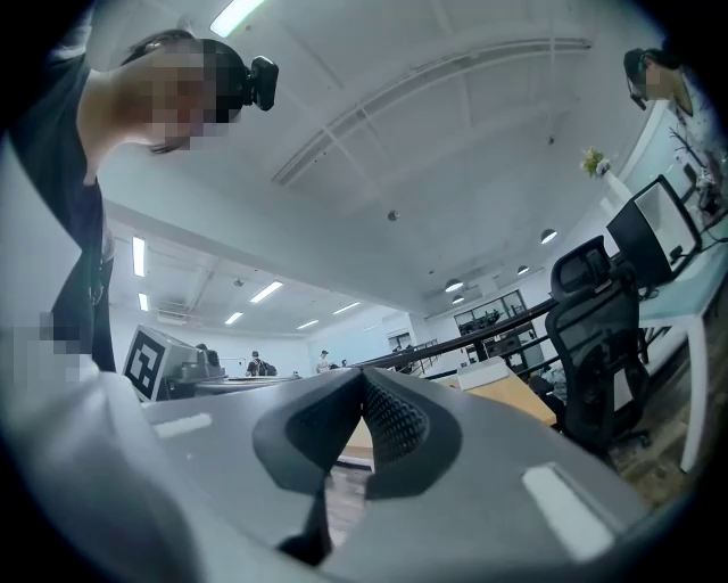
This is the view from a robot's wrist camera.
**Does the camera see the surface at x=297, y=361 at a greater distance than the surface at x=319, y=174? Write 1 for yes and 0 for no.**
1

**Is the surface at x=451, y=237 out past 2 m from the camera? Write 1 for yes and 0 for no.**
1

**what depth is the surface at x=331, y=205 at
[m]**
2.92

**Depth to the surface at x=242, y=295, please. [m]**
4.69

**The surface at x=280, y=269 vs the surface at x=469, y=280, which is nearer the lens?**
surface at x=280, y=269

